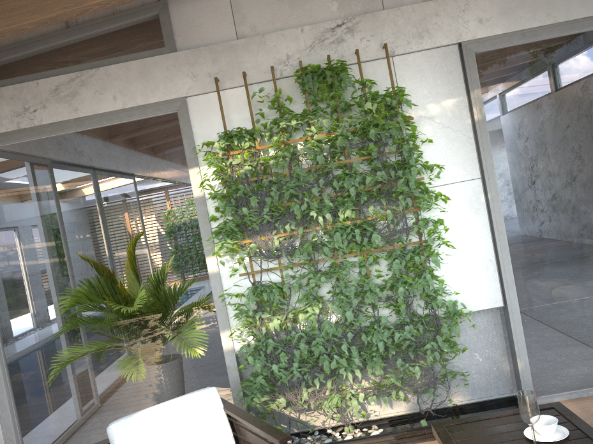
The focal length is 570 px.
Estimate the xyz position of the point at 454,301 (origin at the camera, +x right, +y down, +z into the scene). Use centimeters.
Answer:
(109, 55, 391)

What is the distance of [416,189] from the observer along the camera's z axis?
12.9 ft

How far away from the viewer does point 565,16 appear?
4001mm

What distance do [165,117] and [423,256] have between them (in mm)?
2102

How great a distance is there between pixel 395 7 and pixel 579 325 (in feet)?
8.67

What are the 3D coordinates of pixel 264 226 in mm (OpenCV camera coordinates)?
(-224, 29, 3965)

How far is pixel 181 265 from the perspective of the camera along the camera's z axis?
13.6 ft

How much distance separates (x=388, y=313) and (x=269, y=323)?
0.87 m

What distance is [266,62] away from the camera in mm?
4041

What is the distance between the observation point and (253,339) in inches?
159

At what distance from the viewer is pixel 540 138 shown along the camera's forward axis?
4.09m

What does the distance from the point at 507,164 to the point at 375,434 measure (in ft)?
6.93

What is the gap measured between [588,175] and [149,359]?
3452 millimetres

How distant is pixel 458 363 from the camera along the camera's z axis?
13.8ft

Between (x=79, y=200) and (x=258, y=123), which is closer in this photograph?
(x=258, y=123)

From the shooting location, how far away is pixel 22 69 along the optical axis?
413 centimetres

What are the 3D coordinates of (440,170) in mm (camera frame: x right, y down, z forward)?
(976, -349, 3876)

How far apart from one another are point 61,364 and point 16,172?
1467mm

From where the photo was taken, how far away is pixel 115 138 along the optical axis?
4.13m
